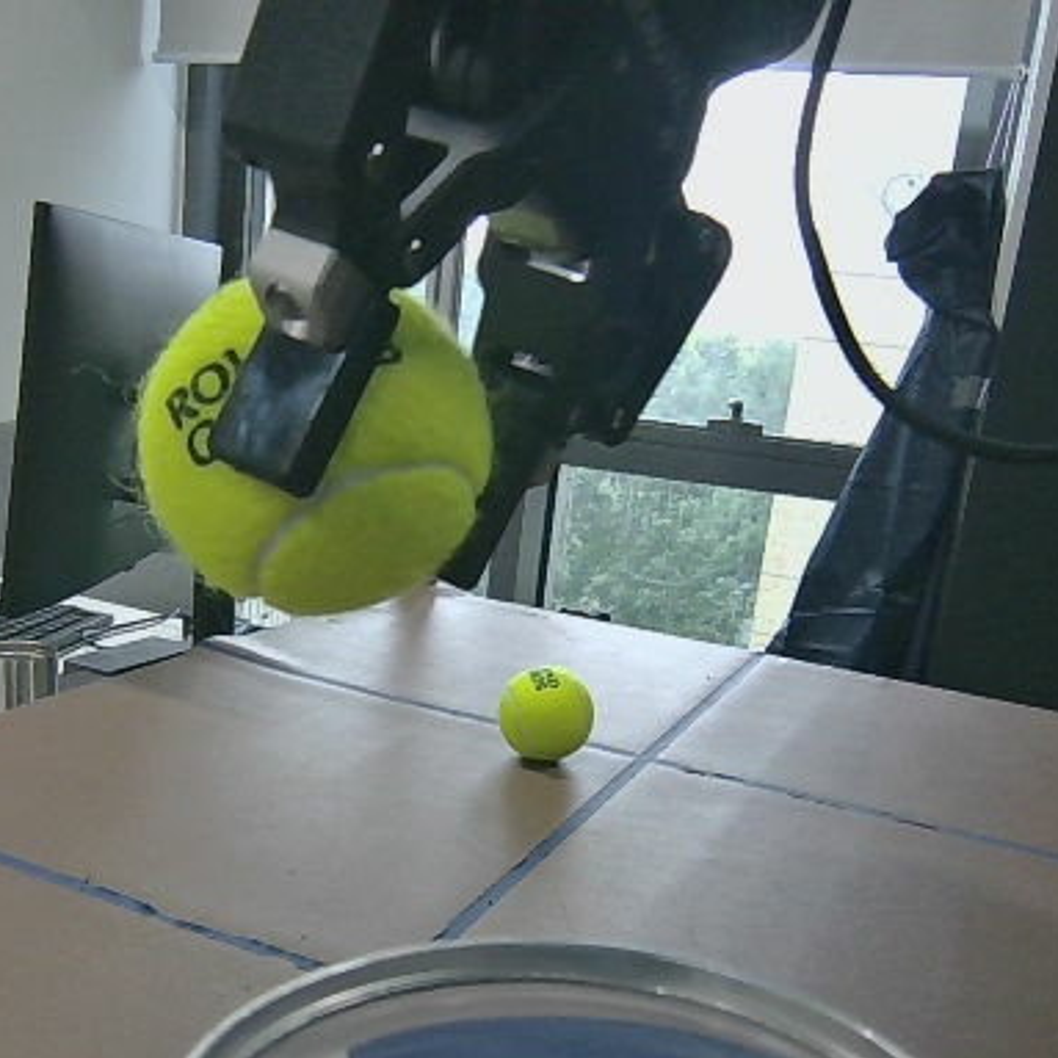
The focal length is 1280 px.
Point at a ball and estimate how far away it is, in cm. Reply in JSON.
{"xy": [545, 705], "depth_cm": 87.9}
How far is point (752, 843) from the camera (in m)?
0.805
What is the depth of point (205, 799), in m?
0.786
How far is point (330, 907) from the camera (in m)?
0.663
